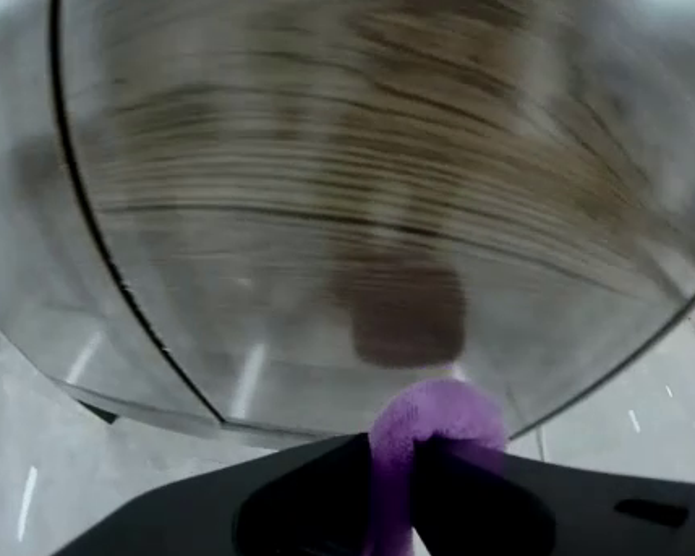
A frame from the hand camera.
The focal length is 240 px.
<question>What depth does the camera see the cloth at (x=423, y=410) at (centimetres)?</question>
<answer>8.0 cm</answer>
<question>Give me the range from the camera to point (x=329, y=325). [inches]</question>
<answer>4.5 in</answer>
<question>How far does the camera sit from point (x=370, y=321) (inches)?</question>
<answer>4.4 in</answer>
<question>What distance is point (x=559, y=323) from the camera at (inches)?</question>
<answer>4.3 in</answer>
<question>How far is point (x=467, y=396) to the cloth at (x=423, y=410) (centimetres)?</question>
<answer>1.9 cm</answer>
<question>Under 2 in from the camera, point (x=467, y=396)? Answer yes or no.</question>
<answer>no</answer>
